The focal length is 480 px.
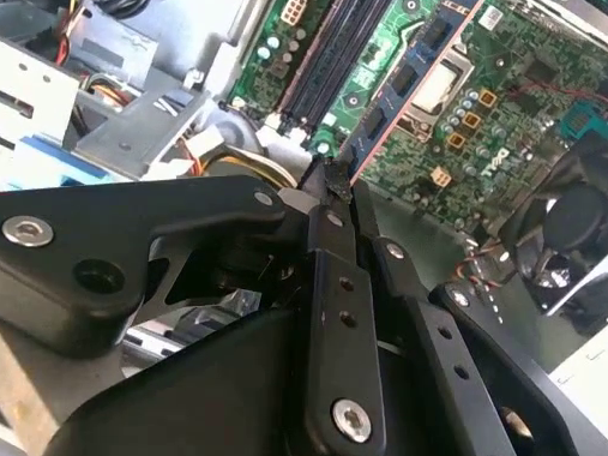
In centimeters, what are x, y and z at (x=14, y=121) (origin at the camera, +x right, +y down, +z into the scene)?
(-13.1, -4.8, 21.6)

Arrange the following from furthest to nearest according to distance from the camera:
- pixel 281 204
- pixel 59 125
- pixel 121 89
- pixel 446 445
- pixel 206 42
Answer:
pixel 206 42, pixel 121 89, pixel 59 125, pixel 281 204, pixel 446 445

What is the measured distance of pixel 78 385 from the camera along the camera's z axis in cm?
6.5

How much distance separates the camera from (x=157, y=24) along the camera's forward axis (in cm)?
34.4

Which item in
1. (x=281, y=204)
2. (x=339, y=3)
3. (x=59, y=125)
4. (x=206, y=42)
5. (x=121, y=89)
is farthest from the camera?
(x=206, y=42)

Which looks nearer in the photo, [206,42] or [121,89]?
[121,89]

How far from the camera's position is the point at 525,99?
1.108ft

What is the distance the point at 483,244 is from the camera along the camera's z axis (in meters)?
0.379

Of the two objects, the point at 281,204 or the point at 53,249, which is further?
the point at 281,204

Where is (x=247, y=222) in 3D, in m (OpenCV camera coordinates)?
(-0.012, -0.001, 0.103)

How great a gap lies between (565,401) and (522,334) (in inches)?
9.10

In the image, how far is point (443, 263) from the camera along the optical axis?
35.1 centimetres

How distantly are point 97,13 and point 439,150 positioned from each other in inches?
9.93

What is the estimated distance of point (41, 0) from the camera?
0.979ft

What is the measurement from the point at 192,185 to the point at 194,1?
0.282 meters

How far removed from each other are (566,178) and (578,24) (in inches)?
3.77

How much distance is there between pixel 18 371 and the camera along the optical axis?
0.064m

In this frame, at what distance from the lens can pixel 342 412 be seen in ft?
0.209

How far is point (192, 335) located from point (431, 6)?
0.261 m

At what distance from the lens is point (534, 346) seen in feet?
0.941

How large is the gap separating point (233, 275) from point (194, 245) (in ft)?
0.054

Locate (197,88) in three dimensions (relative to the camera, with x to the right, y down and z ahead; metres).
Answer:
(-0.079, -0.104, 0.353)

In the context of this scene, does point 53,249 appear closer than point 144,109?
Yes
